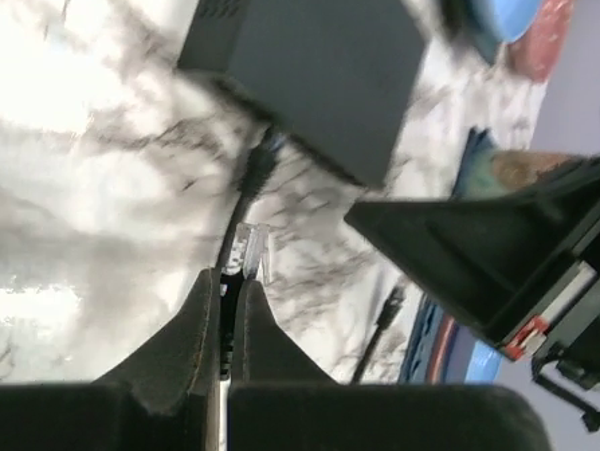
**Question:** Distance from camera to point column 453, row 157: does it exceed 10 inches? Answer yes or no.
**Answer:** Yes

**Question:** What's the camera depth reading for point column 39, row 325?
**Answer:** Point column 39, row 325 lies at roughly 6.8 inches from the camera.

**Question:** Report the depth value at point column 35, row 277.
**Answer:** The range from the camera to point column 35, row 277 is 6.6 inches.

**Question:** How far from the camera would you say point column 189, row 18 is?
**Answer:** The camera sees point column 189, row 18 at a depth of 7.7 inches.

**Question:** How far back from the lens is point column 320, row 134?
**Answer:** In this image, the depth of point column 320, row 134 is roughly 9.6 inches.

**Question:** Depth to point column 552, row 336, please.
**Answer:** Point column 552, row 336 has a depth from the camera of 8.7 inches.

